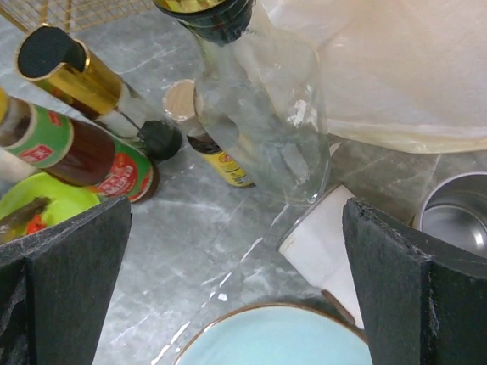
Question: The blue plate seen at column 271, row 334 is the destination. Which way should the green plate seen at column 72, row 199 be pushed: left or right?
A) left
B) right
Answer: B

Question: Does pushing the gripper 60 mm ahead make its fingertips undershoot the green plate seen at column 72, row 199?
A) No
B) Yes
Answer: B

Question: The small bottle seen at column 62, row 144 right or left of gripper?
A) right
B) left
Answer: B

